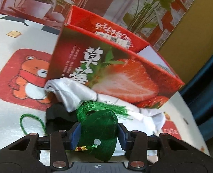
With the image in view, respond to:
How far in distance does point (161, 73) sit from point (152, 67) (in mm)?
29

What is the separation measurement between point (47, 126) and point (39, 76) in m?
0.118

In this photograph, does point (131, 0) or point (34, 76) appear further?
point (131, 0)

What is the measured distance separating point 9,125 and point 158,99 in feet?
1.075

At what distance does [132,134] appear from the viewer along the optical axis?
0.109 meters

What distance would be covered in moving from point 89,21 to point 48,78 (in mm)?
244

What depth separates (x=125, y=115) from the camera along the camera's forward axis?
265mm

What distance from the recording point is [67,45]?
0.627 ft

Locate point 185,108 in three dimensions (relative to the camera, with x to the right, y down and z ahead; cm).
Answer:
(39.4, 10.4, 56.3)

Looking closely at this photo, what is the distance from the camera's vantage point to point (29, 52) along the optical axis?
0.944ft

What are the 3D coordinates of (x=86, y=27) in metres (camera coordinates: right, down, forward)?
(-0.062, -0.185, 0.385)

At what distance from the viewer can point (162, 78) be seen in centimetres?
27.2

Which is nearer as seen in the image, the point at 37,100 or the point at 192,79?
the point at 37,100

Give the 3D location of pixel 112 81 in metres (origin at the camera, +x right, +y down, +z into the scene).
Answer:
(0.012, -0.009, 0.256)

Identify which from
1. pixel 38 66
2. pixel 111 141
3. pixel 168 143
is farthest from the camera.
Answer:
pixel 38 66

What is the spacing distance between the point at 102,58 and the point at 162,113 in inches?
8.53

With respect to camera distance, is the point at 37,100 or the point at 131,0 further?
the point at 131,0

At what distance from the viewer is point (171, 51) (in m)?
0.741

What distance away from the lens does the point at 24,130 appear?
157 mm

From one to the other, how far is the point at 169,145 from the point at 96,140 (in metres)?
0.083

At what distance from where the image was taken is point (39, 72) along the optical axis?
0.257 meters

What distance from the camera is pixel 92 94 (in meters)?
0.251

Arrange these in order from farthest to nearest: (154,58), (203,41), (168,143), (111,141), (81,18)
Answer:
(203,41)
(154,58)
(81,18)
(111,141)
(168,143)
